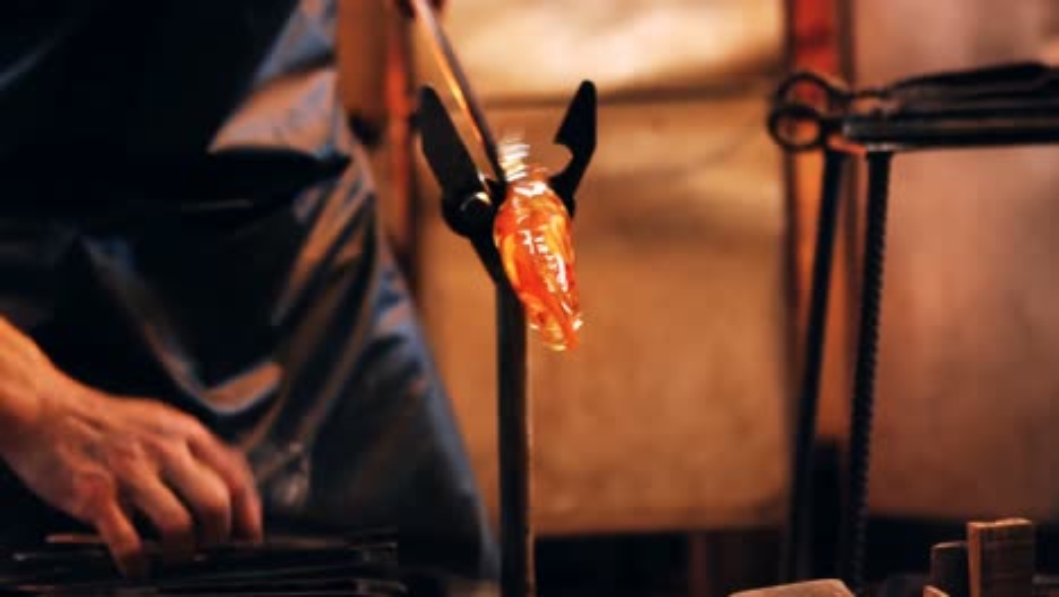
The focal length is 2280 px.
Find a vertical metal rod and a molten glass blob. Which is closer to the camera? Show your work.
Vertical metal rod: pixel (813, 371), depth: about 216.7 cm
Molten glass blob: pixel (537, 249), depth: about 142.3 cm
Comparison: 142.3 < 216.7
Closer: molten glass blob
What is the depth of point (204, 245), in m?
2.094
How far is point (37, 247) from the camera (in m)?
2.004
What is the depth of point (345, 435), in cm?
216.6
